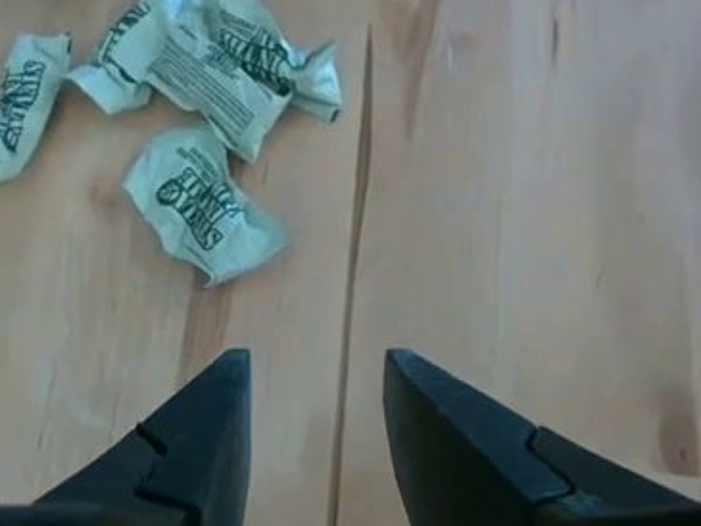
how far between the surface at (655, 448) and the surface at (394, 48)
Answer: roughly 131 mm
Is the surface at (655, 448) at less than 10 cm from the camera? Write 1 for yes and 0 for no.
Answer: 0
